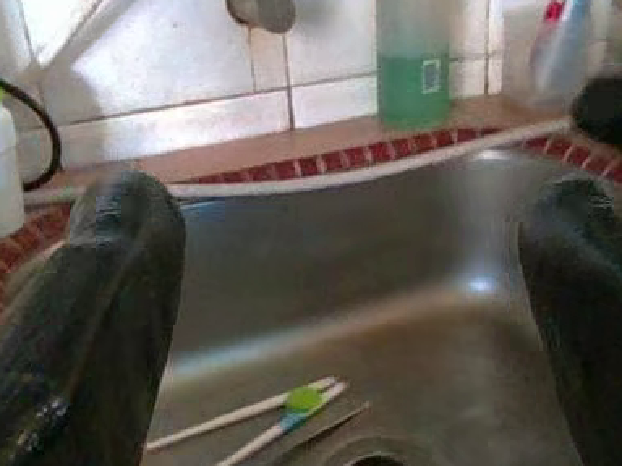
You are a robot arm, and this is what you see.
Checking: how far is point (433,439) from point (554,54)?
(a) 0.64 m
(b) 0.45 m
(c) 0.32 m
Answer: c
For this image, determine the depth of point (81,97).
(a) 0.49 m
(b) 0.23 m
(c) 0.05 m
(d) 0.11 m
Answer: a
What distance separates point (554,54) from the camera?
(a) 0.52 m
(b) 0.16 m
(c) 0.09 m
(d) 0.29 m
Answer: a
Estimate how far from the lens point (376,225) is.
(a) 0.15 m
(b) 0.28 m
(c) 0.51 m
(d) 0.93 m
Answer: c
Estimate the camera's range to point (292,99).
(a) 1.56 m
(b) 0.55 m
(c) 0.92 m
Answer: b
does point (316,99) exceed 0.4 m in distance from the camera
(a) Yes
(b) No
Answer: a
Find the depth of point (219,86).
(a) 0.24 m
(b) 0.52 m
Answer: b
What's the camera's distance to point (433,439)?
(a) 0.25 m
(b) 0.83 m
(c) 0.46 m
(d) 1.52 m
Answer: c
